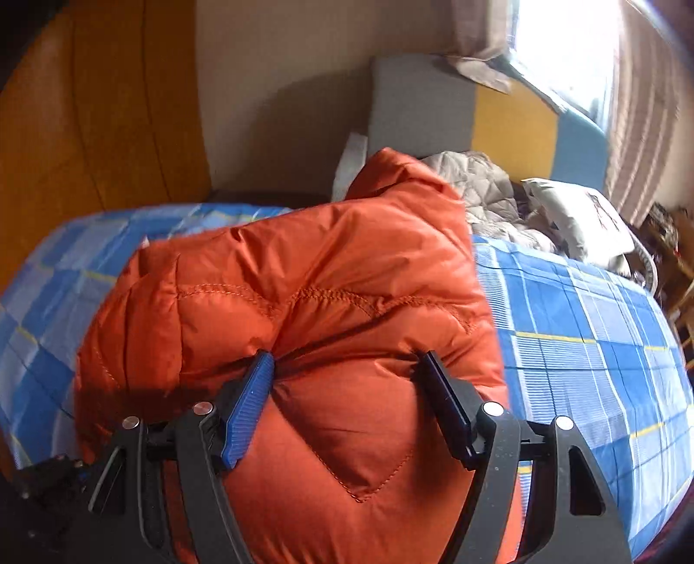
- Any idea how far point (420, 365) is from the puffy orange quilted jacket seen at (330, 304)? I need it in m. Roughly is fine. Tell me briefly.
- Roughly 0.05 m in a straight line.
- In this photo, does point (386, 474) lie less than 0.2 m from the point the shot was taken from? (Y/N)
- Y
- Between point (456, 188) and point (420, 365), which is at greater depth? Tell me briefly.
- Point (456, 188), by depth.
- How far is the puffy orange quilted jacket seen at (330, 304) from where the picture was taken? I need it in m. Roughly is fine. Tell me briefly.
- Looks like 0.11 m.
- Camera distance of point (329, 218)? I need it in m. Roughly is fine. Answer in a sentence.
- The camera is 0.12 m from point (329, 218).
